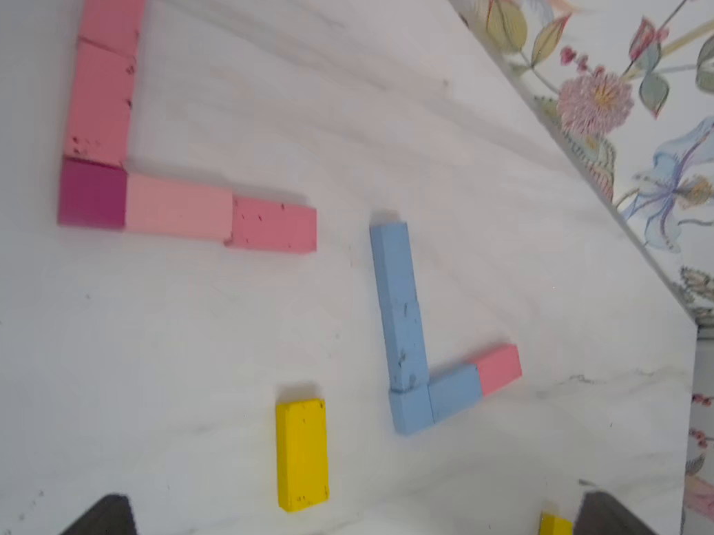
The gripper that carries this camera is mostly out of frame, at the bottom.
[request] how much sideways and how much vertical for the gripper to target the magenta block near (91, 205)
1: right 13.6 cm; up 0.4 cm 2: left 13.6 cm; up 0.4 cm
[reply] 2
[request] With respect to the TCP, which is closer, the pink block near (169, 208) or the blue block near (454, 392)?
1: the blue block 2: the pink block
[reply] 2
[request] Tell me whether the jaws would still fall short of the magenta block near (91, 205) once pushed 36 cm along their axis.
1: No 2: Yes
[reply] 1
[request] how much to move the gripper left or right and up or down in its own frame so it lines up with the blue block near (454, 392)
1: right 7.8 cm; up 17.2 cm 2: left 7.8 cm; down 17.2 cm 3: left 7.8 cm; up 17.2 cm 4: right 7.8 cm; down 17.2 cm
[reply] 4
